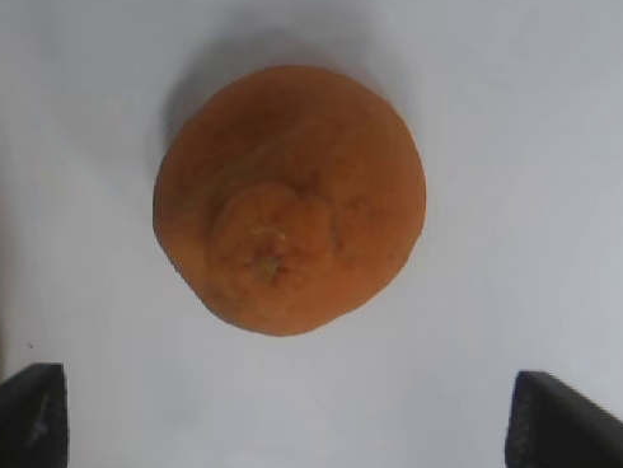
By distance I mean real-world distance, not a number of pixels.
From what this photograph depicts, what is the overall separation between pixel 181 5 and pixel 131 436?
174mm

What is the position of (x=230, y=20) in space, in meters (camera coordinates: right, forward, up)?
(-0.026, 0.214, 0.070)

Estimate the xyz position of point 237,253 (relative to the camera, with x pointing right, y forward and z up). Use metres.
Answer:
(-0.020, 0.176, -0.005)

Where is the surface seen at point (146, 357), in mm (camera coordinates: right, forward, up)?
(-66, 261, -50)

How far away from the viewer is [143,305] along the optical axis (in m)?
0.254

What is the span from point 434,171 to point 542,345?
7.4cm

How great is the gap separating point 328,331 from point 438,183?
70 millimetres

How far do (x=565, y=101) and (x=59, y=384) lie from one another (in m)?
0.170

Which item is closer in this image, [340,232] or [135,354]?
[340,232]

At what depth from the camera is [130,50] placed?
0.221 meters

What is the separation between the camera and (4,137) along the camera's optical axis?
0.237 meters

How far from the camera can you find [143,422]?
271 mm

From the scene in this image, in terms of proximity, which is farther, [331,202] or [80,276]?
[80,276]

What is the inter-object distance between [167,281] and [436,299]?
0.333ft

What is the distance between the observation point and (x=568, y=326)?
0.231 m

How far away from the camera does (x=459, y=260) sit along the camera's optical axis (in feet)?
0.753

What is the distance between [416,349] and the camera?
0.797 ft

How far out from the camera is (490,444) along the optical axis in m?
0.249

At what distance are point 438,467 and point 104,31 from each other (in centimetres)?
20.1

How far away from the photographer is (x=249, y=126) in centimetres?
18.9

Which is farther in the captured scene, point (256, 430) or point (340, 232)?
point (256, 430)
